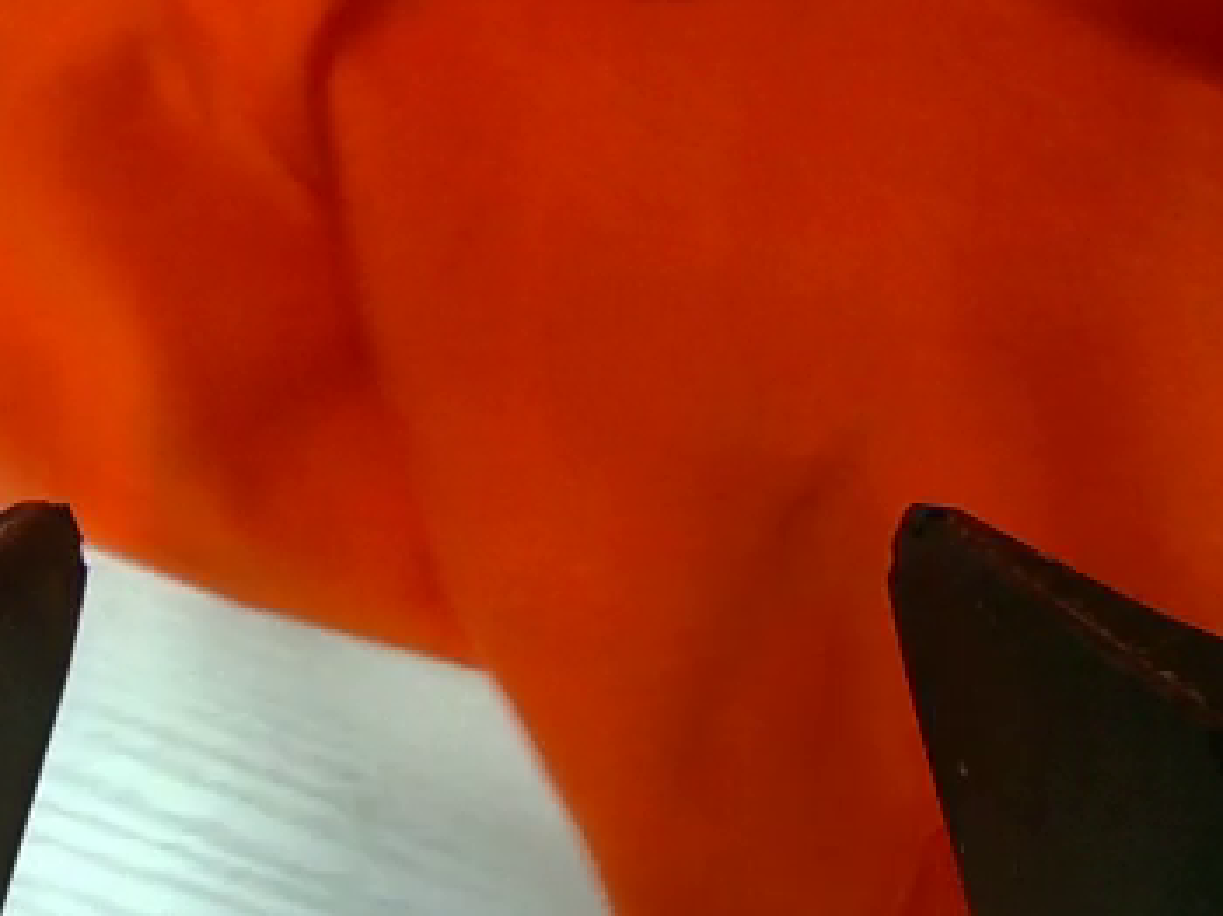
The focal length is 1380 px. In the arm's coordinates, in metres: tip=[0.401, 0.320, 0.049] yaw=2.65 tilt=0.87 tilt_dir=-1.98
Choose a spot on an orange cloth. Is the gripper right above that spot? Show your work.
Orange cloth: pixel (501, 71)
Spot straight below the gripper: (500, 511)
Offset right in the image: about 0.000 m
Offset up in the image: about 0.057 m
Image right, in the arm's axes = (cos(yaw), sin(yaw)) = (cos(2.65), sin(2.65)) = (-0.882, 0.472)
Image up, in the arm's axes = (-sin(yaw), cos(yaw)) = (-0.472, -0.882)
Move = offset right * image right + offset up * image up = 0.000 * (-0.882, 0.472) + 0.057 * (-0.472, -0.882) = (-0.027, -0.050) m
Goal = tip + move = (0.401, 0.320) + (-0.027, -0.050) = (0.374, 0.270) m
Length of the move = sqrt((-0.027)^2 + (-0.050)^2) = 0.057 m
Lined up (within 0.02 m)? 0.057 >= 0.02, so no
